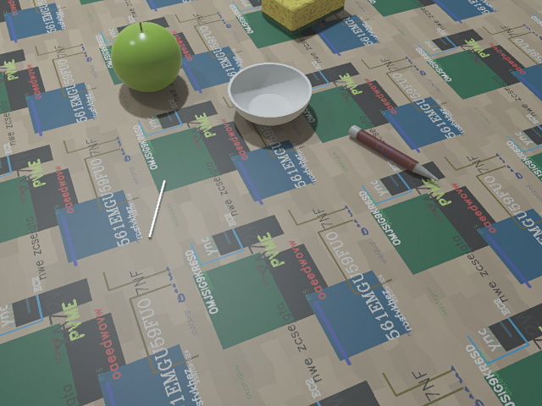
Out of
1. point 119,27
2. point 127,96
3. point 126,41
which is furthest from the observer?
point 119,27

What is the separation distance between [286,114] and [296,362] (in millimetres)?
281

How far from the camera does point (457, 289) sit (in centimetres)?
55.5

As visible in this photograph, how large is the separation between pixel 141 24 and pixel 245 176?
0.710ft

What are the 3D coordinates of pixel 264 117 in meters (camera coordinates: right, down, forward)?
(-0.007, -0.095, 0.658)

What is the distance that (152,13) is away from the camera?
33.18 inches

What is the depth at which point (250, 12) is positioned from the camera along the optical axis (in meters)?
0.846

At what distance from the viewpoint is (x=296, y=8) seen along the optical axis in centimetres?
78.3

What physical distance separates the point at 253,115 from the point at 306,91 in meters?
0.081

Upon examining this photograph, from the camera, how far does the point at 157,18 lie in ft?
2.739

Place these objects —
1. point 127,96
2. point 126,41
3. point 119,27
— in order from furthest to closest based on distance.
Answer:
point 119,27 > point 127,96 > point 126,41

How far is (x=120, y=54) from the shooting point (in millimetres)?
681

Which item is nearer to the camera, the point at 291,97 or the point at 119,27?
the point at 291,97

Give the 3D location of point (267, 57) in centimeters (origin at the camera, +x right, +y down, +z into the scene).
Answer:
(-0.5, -19.2, 77.9)

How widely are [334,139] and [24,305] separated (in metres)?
0.371

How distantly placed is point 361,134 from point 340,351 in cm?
26.4

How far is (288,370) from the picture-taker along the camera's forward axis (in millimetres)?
504

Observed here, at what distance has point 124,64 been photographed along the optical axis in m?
0.681

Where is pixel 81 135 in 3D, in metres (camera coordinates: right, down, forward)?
(-0.219, -0.078, 0.684)

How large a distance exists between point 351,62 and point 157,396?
1.608 ft

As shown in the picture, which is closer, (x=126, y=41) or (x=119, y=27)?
(x=126, y=41)

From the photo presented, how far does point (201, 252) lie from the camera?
581 mm
